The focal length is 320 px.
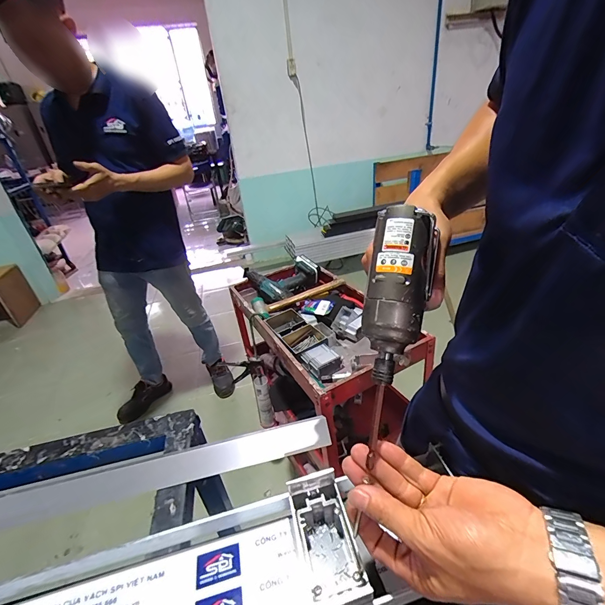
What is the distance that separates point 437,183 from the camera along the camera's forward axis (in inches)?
13.40

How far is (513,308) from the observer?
23.5 cm

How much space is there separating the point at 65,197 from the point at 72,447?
779mm

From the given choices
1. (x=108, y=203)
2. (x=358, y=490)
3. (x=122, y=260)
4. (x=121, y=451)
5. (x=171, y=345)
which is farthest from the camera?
(x=171, y=345)

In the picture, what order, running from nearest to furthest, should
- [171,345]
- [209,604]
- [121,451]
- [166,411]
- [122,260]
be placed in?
[209,604] < [121,451] < [122,260] < [166,411] < [171,345]

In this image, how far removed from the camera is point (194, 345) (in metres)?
2.04

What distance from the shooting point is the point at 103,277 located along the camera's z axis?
4.021 ft

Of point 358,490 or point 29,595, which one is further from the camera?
point 29,595

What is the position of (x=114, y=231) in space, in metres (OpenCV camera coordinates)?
(-0.630, -0.237, 1.087)

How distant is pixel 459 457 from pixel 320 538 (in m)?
0.17

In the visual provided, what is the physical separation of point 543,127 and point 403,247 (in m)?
0.11

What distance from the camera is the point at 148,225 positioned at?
116.0 centimetres

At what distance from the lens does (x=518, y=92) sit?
0.22 meters

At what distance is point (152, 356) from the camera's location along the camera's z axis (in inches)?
61.67

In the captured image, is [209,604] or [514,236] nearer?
[514,236]

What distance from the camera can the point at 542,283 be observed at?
0.20 meters

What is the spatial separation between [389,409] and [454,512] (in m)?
0.82

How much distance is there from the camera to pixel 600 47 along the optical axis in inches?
6.51

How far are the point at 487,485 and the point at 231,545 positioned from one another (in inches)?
10.46

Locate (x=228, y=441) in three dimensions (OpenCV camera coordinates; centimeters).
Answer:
(-11.0, 20.9, 48.7)

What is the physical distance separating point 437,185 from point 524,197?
127 mm

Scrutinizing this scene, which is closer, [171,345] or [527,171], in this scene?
[527,171]

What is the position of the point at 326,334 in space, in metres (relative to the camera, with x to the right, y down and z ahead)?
(0.070, 0.096, 0.963)
